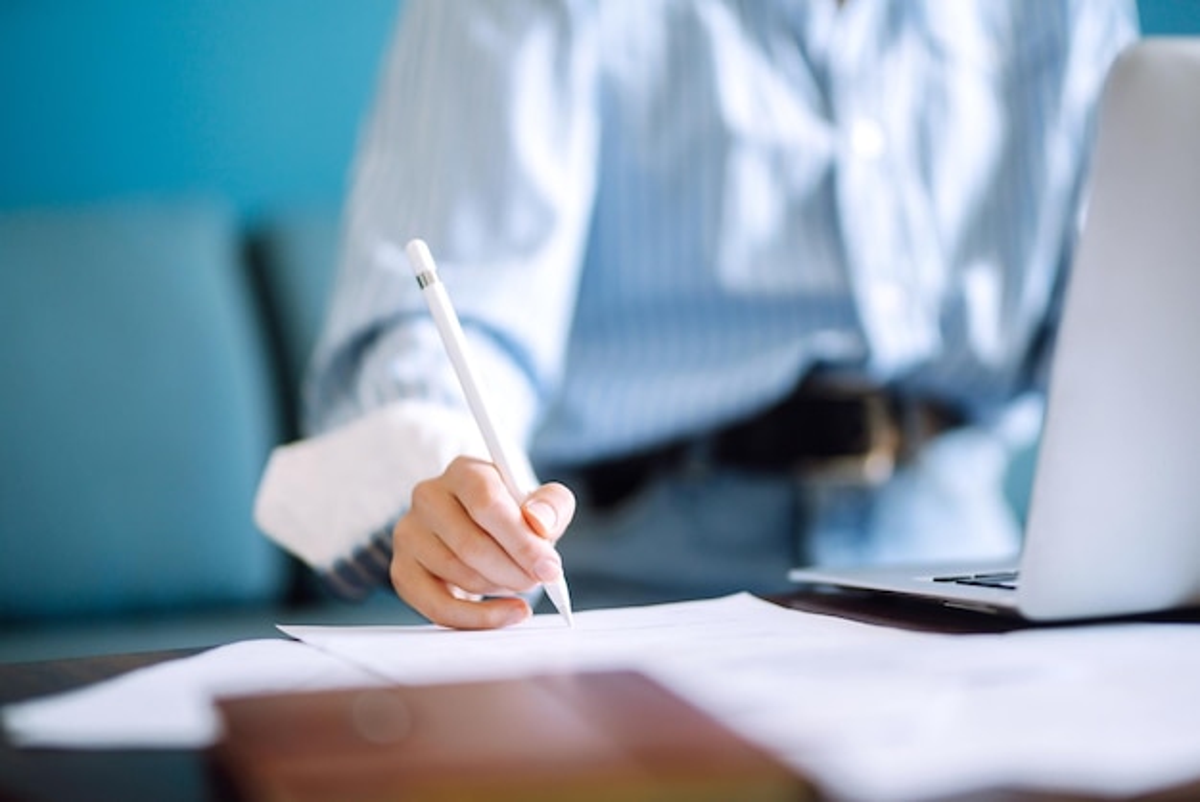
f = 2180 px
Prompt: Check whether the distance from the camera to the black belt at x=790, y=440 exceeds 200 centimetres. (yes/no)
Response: No.

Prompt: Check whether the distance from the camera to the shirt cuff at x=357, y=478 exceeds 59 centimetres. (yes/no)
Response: Yes.

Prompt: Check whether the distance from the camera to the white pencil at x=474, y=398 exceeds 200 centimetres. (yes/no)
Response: No.

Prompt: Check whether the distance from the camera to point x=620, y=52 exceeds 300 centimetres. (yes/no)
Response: No.

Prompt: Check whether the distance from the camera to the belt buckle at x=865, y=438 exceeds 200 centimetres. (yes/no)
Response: No.

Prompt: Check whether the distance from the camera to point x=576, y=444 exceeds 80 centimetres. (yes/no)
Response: Yes.

